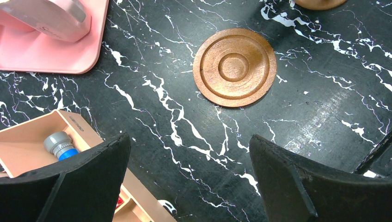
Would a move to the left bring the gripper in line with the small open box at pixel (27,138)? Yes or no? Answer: Yes
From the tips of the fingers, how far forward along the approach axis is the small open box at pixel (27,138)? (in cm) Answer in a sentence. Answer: Only counting the approach direction, the small open box at pixel (27,138) is forward of the fingertip plane by 6.1 cm.
